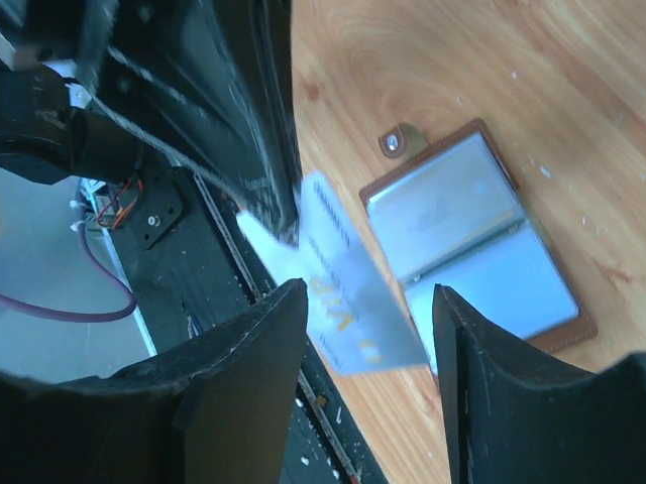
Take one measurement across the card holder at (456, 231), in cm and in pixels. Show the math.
Real span ~ 9.5 cm
Opposite edges: (397, 279), (527, 215)
Span in the image = sqrt((527 - 397)**2 + (279 - 215)**2) = 145 px
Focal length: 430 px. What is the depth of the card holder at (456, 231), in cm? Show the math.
Distance = focal length * real span / span in the image = 430 * 9.5 / 145 = 28.2 cm
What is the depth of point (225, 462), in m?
0.075
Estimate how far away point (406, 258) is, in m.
0.297
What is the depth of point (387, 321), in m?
0.167
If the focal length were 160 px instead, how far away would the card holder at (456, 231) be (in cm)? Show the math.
Distance = focal length * real span / span in the image = 160 * 9.5 / 145 = 10.5 cm
